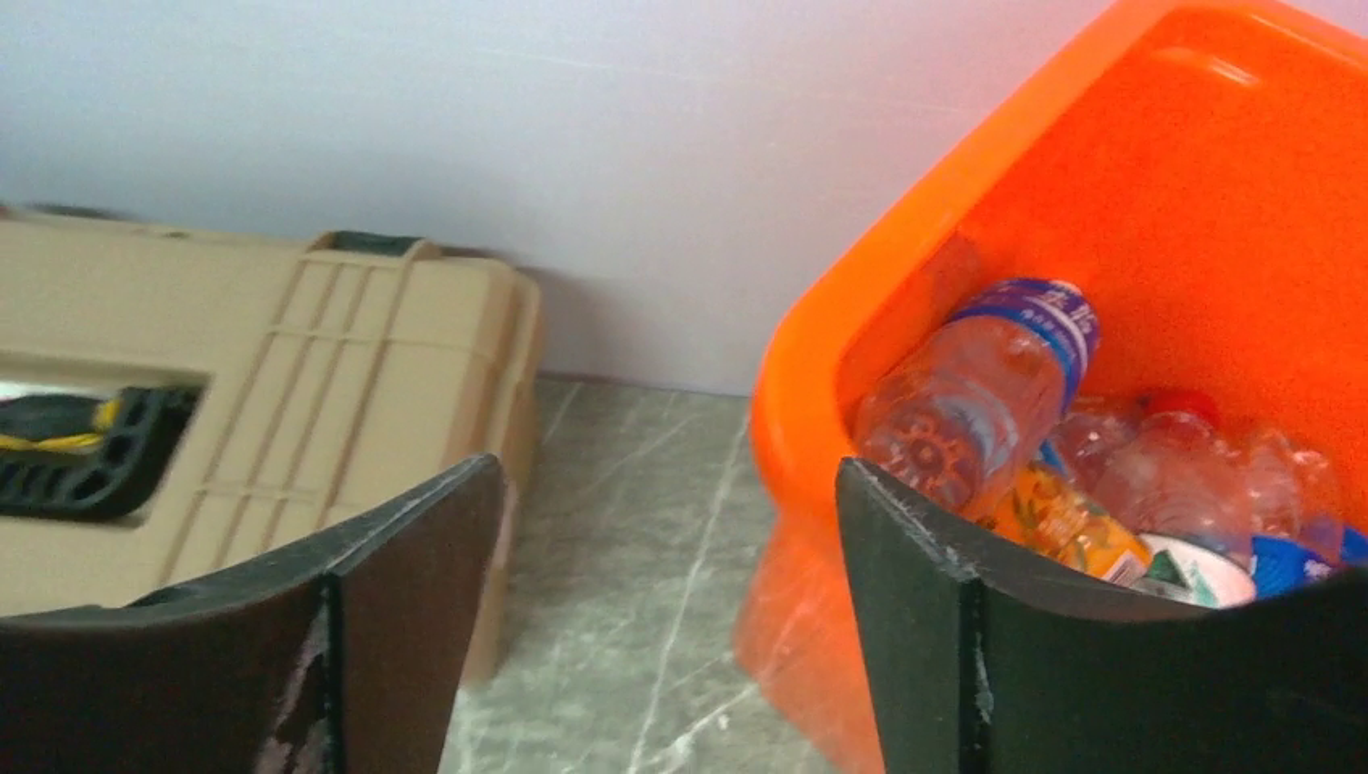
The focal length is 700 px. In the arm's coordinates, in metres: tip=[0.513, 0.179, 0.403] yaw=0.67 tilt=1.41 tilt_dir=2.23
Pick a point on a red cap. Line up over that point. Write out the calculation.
Red cap: pixel (1189, 402)
Where the gripper would land: (662, 702)
Gap right in the picture ~ 0.272 m
Gap up in the picture ~ 0.118 m
Picture right, in the arm's axes = (cos(yaw), sin(yaw)) = (cos(0.67), sin(0.67)) = (0.784, 0.621)
Picture up, in the arm's axes = (-sin(yaw), cos(yaw)) = (-0.621, 0.784)
Move = gap right * picture right + gap up * picture up = 0.272 * (0.784, 0.621) + 0.118 * (-0.621, 0.784) = (0.140, 0.261) m
Goal = tip + move = (0.513, 0.179) + (0.140, 0.261) = (0.653, 0.440) m
Length of the move = sqrt(0.140**2 + 0.261**2) = 0.296 m
Lined up already (within 0.02 m)? 0.296 >= 0.02, so no
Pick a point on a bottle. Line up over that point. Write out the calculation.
Bottle: pixel (957, 418)
Where the gripper would land: (662, 702)
Gap right in the picture ~ 0.109 m
Gap up in the picture ~ 0.065 m
Picture right, in the arm's axes = (cos(yaw), sin(yaw)) = (cos(0.67), sin(0.67)) = (0.784, 0.621)
Picture up, in the arm's axes = (-sin(yaw), cos(yaw)) = (-0.621, 0.784)
Move = gap right * picture right + gap up * picture up = 0.109 * (0.784, 0.621) + 0.065 * (-0.621, 0.784) = (0.045, 0.119) m
Goal = tip + move = (0.513, 0.179) + (0.045, 0.119) = (0.558, 0.298) m
Length of the move = sqrt(0.045**2 + 0.119**2) = 0.127 m
Lined up already (within 0.02 m)? 0.127 >= 0.02, so no
